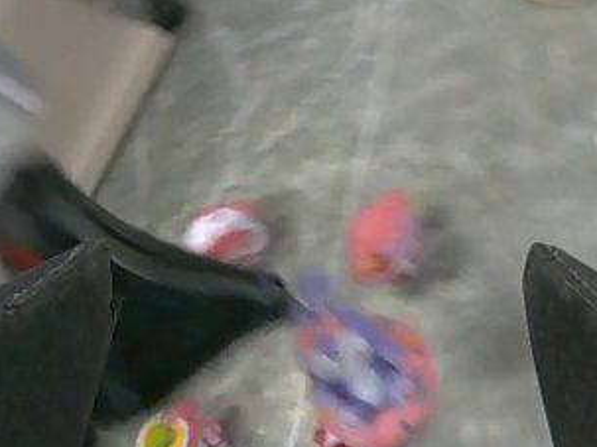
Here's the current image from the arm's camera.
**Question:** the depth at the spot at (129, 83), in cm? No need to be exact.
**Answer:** roughly 61 centimeters

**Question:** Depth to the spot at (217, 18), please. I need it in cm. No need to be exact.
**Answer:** roughly 62 centimeters

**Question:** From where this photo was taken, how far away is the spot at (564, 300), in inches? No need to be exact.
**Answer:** roughly 5 inches

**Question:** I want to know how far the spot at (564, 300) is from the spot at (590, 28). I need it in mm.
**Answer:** roughly 396 millimeters

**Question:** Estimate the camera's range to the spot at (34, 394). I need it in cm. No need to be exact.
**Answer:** roughly 12 centimeters

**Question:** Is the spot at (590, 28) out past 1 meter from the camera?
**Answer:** no

